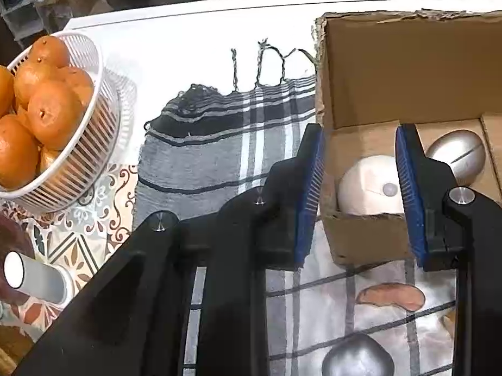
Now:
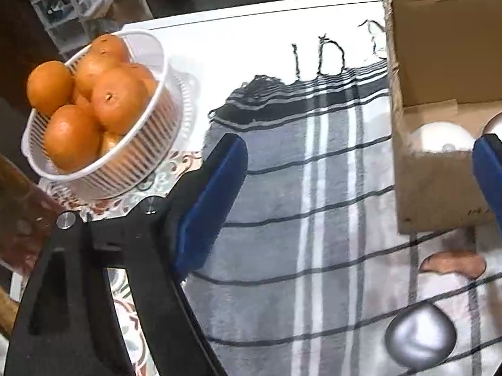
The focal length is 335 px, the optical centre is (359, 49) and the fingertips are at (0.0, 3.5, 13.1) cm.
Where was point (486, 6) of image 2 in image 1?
[434, 29]
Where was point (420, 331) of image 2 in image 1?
[356, 363]
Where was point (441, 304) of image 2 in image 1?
[379, 336]
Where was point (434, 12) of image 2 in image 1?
[376, 34]
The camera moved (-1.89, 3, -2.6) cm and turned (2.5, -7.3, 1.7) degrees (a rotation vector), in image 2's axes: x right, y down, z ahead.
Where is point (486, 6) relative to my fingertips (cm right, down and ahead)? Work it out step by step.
Match in image 1: (434, 29)
Lens distortion: too large to triangulate
Estimated depth ≈ 26.5 cm
Right of the camera ≈ 10.6 cm
Down from the camera ≈ -3.6 cm
Offset = (right, down, depth) - fingertips = (10.6, -3.6, 26.5) - (0.0, 3.5, 13.1) = (10.6, -7.1, 13.4) cm
Would closing now pinch that exact spot? no
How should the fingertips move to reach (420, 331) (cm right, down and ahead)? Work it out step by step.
Match in image 1: (356, 363)
Lens distortion: too large to triangulate
Estimated depth ≈ 17.5 cm
Right of the camera ≈ 4.4 cm
Down from the camera ≈ 20.5 cm
Offset = (right, down, depth) - fingertips = (4.4, 20.5, 17.5) - (0.0, 3.5, 13.1) = (4.4, 17.0, 4.4) cm
Would closing now pinch that exact spot? no
